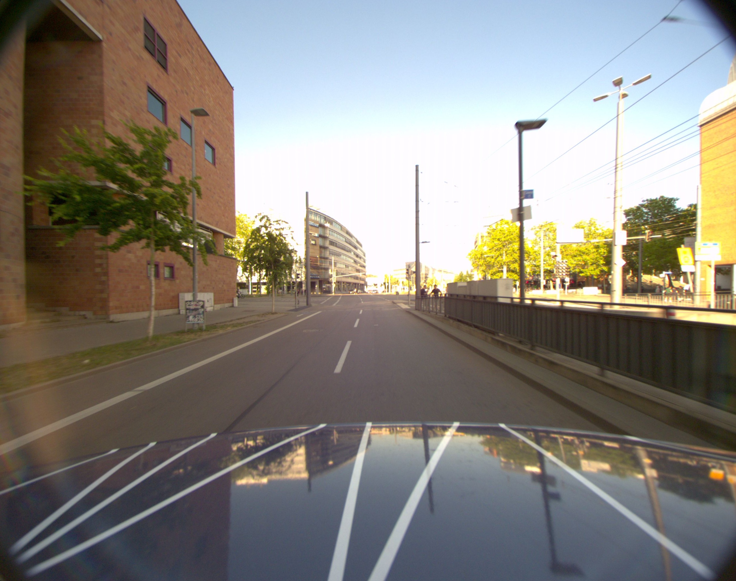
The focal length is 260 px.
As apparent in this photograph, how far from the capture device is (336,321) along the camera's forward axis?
1366cm

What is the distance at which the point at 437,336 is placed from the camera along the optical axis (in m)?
8.64

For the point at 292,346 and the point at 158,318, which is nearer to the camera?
the point at 292,346

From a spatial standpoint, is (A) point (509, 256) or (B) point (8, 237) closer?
(B) point (8, 237)

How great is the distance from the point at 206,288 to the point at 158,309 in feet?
15.3

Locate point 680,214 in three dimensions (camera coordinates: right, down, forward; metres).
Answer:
(57.75, -14.59, 47.95)

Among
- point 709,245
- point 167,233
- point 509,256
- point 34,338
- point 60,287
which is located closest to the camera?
point 167,233

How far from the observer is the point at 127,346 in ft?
26.2

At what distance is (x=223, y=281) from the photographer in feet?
71.7

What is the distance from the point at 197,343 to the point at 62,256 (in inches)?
380

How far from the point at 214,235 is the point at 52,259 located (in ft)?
31.8

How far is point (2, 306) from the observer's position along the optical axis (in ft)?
28.3

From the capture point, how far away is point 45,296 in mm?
11941

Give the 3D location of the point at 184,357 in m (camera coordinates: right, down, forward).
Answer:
(-5.00, 1.75, 6.99)

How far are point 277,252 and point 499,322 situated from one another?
1533 centimetres

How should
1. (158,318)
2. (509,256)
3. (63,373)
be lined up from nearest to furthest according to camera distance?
(63,373), (158,318), (509,256)

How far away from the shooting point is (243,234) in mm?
56412

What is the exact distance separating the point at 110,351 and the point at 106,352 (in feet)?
0.36

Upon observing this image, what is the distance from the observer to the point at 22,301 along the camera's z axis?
9629mm

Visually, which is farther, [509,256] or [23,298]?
[509,256]

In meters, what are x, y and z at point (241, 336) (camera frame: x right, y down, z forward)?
(-5.07, 1.70, 10.24)

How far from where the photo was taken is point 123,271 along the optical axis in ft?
42.0

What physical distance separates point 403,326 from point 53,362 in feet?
34.1
